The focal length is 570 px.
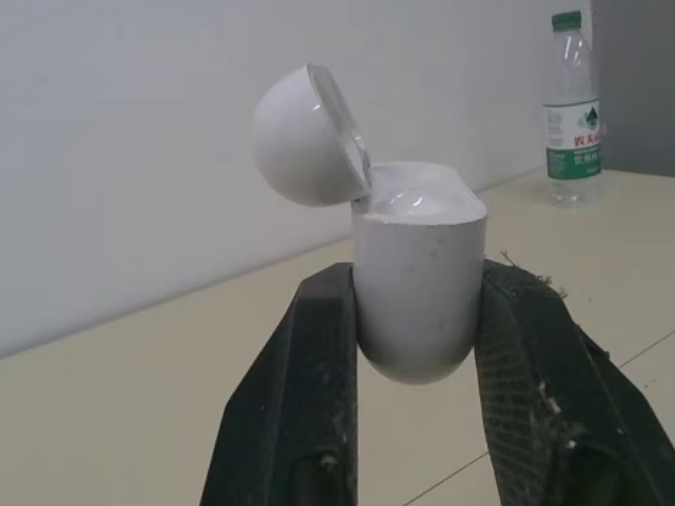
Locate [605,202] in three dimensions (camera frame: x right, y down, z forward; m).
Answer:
(0.318, -0.059, 0.649)

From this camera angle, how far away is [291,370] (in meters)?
0.068

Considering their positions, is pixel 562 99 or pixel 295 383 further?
pixel 562 99

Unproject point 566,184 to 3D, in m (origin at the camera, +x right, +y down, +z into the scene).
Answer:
(0.281, -0.084, 0.675)

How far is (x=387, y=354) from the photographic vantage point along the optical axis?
0.285 ft

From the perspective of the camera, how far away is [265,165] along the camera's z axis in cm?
8.3

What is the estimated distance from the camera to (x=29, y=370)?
0.531 meters

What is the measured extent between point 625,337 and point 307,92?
1.213 ft

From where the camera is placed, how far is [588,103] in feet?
2.082

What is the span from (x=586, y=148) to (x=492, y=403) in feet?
2.132

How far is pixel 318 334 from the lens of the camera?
0.073m

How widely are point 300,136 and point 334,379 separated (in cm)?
3.3

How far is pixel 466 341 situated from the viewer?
87mm

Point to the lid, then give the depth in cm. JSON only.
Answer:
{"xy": [304, 136], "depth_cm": 7.8}

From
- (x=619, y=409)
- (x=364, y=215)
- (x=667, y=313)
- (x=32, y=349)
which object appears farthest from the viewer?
(x=32, y=349)

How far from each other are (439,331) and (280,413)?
0.098 feet

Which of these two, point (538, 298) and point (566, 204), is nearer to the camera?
point (538, 298)

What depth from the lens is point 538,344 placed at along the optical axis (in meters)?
0.068

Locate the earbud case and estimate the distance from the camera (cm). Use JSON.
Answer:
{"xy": [412, 277], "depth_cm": 8.0}
